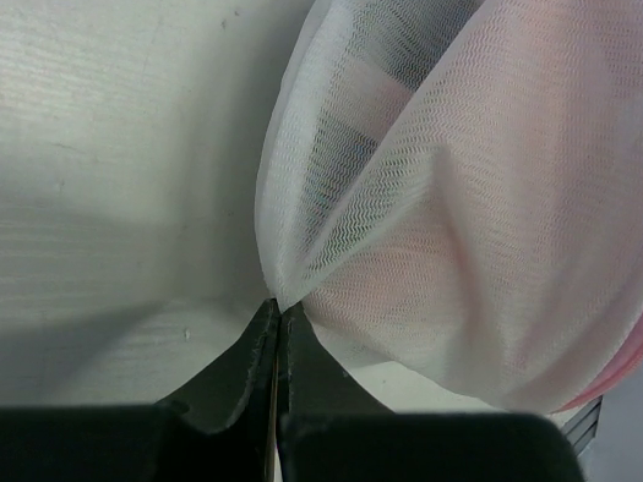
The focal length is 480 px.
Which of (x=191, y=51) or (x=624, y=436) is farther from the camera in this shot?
(x=624, y=436)

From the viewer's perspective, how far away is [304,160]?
5.22 inches

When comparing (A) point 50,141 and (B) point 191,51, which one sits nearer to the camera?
(A) point 50,141

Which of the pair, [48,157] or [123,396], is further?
[123,396]

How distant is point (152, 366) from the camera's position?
0.152 meters

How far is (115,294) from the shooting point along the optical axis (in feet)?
0.456

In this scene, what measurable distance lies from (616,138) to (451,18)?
56 millimetres

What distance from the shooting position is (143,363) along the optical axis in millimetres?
150

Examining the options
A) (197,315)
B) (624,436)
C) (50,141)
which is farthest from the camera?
(624,436)

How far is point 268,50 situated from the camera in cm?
16.5

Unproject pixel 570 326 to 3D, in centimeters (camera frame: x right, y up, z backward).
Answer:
(7.0, -2.4, -13.4)

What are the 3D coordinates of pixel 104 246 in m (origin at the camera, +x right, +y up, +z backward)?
(-0.061, -0.002, -0.134)

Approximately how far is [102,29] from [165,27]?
0.019 m

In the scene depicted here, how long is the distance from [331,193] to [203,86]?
56 mm

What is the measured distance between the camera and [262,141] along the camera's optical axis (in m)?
0.170

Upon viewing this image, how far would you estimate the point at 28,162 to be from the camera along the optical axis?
0.381ft

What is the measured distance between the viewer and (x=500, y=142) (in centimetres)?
12.4

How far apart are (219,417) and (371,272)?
7.9 cm

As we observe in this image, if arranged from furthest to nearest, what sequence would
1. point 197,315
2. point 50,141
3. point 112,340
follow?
point 197,315
point 112,340
point 50,141

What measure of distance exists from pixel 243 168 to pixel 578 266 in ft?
0.357

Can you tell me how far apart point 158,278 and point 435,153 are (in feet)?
0.298

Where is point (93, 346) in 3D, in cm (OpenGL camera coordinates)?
(-6.6, -3.0, -13.7)

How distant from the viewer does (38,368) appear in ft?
0.414
